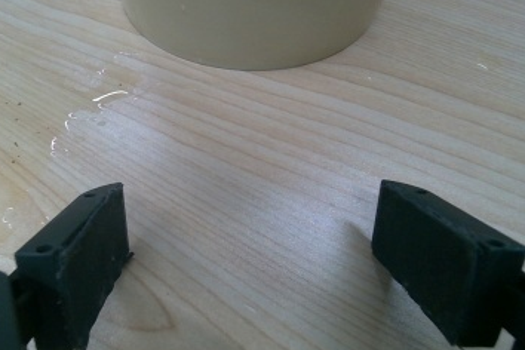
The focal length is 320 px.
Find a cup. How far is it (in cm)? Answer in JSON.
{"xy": [233, 33], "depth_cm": 12.5}
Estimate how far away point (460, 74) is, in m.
0.140
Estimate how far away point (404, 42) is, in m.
0.151
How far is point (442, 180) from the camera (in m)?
0.115
